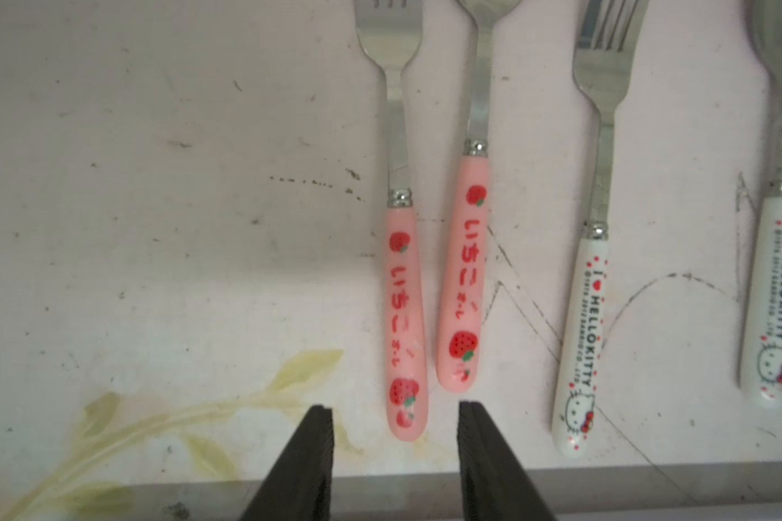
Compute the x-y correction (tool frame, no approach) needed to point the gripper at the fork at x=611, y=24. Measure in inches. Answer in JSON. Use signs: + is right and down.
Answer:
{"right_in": 3.2, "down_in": -3.3}
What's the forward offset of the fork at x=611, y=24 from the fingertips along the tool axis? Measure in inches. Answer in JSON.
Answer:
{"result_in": 3.6}
